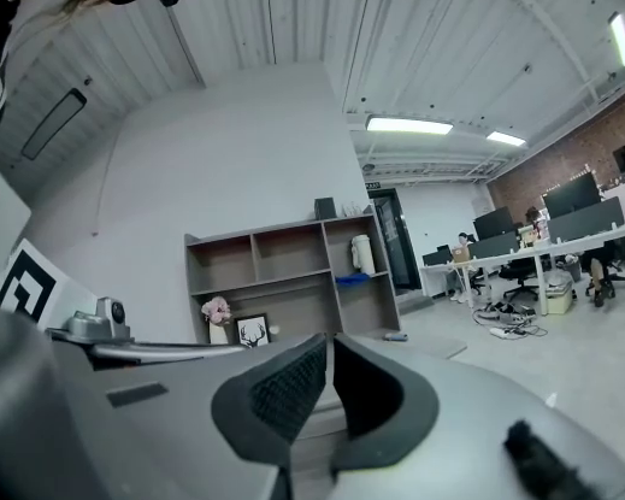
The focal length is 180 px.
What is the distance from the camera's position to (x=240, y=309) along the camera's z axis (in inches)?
32.43

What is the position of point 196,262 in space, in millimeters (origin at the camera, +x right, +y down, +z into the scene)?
(-546, 58, 791)

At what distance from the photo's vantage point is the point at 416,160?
2.816 meters

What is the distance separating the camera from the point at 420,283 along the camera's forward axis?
11.092 ft

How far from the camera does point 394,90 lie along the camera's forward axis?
1555mm

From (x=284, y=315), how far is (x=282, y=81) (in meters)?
1.661

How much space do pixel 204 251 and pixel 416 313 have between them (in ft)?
10.974

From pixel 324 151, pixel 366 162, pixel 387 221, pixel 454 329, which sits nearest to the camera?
pixel 324 151

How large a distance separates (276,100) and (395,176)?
124.64 inches

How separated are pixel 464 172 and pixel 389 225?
239.8 centimetres

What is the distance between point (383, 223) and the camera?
13.773 feet

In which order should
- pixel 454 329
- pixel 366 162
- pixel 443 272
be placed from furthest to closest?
pixel 443 272 > pixel 366 162 > pixel 454 329

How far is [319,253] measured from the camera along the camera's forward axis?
2.920 ft

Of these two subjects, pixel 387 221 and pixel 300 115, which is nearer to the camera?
pixel 300 115

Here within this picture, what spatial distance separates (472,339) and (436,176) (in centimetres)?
353.0

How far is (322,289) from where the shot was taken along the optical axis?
85.8cm

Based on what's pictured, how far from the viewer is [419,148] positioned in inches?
103.70

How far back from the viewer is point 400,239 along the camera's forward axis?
3.773m

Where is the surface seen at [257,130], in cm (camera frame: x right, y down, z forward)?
(-36.3, -75.3, 101.7)

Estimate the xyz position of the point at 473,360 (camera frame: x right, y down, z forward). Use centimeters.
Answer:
(136.4, 97.5, 108.0)

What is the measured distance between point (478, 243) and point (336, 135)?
240.9cm

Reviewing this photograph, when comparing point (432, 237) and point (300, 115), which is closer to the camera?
point (300, 115)
